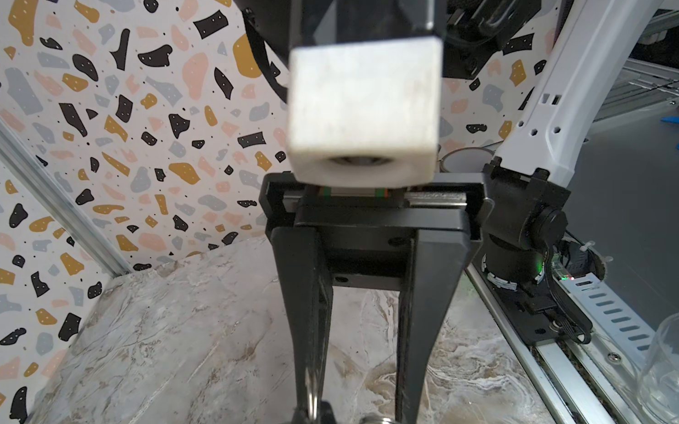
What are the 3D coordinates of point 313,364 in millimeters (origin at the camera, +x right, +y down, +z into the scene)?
(-11, 56, 115)

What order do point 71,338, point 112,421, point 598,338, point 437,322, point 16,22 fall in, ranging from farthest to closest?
1. point 71,338
2. point 16,22
3. point 112,421
4. point 598,338
5. point 437,322

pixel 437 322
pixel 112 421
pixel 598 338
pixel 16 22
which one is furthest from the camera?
pixel 16 22

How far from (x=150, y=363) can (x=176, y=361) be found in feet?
0.171

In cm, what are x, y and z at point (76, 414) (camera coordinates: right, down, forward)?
(-40.1, 28.7, 39.7)

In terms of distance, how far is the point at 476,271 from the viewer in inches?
17.60

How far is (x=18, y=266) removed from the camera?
0.499m

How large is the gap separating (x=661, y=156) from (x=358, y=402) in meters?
0.599

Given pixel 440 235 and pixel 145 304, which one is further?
pixel 145 304

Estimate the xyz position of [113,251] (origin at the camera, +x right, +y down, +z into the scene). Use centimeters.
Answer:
(-55.2, 9.0, 68.9)

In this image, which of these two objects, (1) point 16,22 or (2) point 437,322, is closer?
(2) point 437,322

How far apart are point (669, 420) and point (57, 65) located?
0.894 meters

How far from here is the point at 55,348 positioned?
514 millimetres

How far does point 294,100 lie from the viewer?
0.062 metres

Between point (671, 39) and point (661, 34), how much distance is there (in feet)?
0.085

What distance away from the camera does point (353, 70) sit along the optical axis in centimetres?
6.1

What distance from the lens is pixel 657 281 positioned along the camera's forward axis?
38.5 centimetres

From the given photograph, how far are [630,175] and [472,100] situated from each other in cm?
26.8

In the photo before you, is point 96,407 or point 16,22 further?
point 16,22

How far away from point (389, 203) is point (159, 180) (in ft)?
2.112

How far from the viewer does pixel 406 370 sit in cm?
11.2

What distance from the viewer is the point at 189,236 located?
0.705m

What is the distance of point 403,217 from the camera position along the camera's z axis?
4.98 inches
